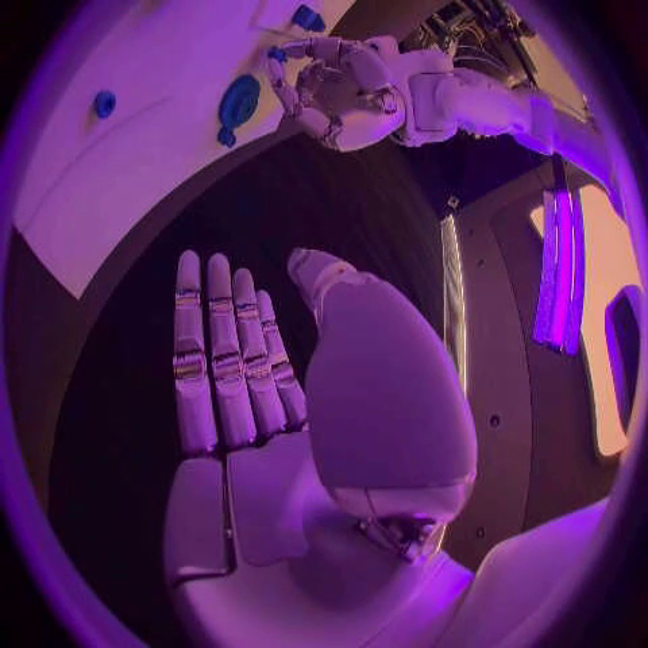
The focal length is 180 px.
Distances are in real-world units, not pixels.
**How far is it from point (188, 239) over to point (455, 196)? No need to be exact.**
Roughly 3.1 metres in a straight line.

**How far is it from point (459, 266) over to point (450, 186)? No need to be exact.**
Roughly 1.0 metres in a straight line.

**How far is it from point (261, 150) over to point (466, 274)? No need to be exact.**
Roughly 2.4 metres in a straight line.

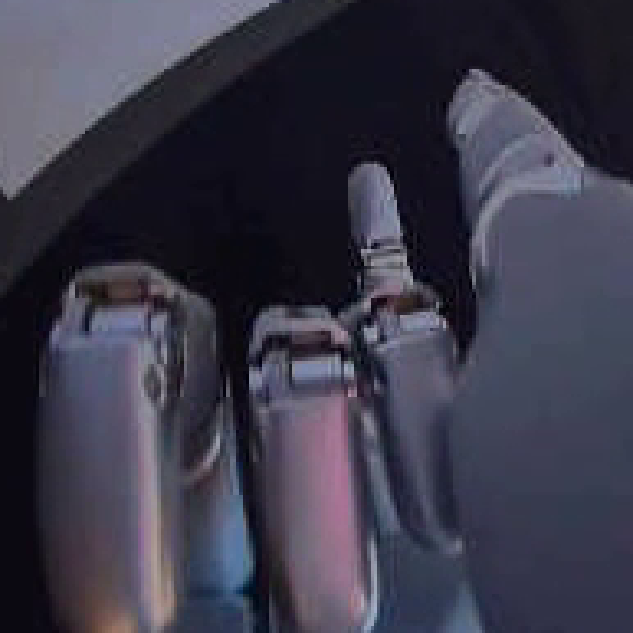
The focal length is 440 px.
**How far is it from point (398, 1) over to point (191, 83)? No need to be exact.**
Roughly 0.2 metres in a straight line.

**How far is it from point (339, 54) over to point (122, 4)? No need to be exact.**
Roughly 0.2 metres in a straight line.

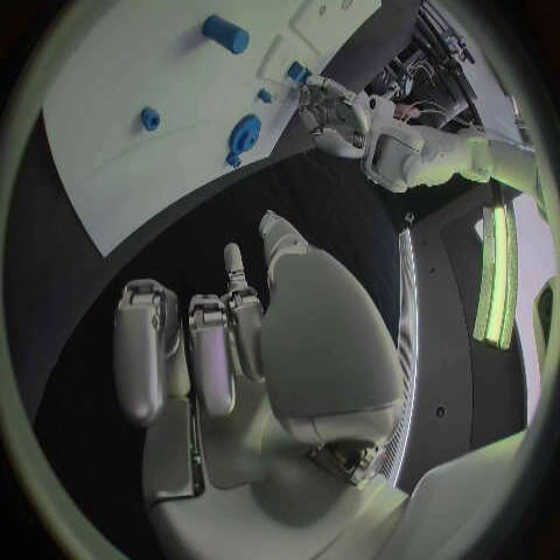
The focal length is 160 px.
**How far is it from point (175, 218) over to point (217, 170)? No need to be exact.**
Roughly 0.1 metres in a straight line.

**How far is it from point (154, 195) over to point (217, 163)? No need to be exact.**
Roughly 0.1 metres in a straight line.

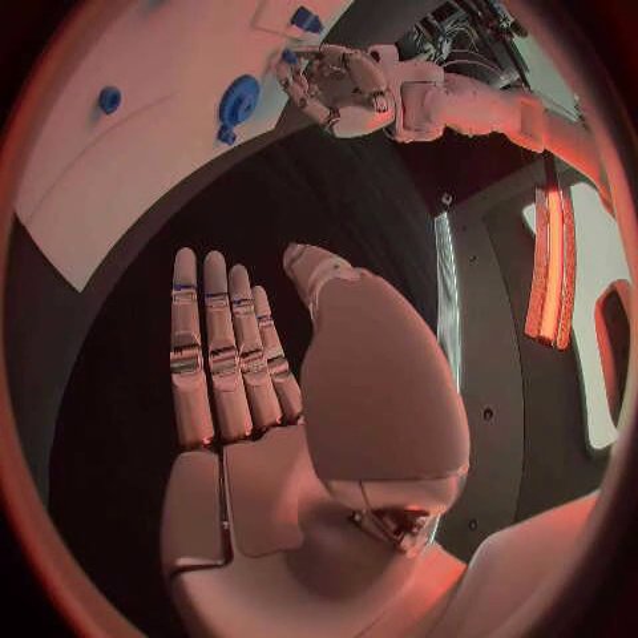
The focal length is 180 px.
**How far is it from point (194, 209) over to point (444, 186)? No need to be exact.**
Roughly 3.0 metres in a straight line.

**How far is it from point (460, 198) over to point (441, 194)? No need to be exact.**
Roughly 0.3 metres in a straight line.

